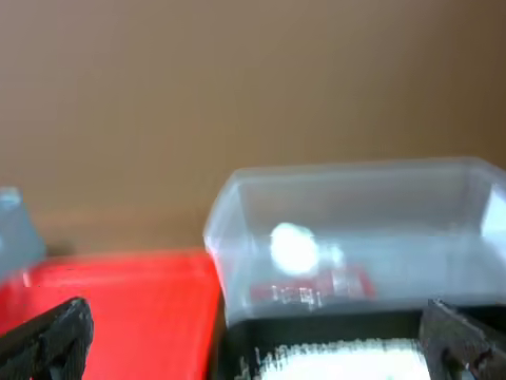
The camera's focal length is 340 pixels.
Along the tool's pointing axis, how far past the tip is the packet? [inches] No need to be exact. Leave out the unit. 9
How far is the tub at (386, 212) beyond where the jaws currently end, along the gripper axis? [inches] No need to be exact. Leave out the unit. 13
Which way is the packet from the gripper, left or right? right
The tub sideways from the fingers: how far? [inches] No need to be exact. 7 to the right
Under 20 inches from my fingertips to the wad? yes
Which direction, left or right, aligns the end effector with the red tray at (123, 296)? left
By how much should the gripper move forward to bring its tips level with the red tray? [inches] No need to be exact. Leave out the unit. 10
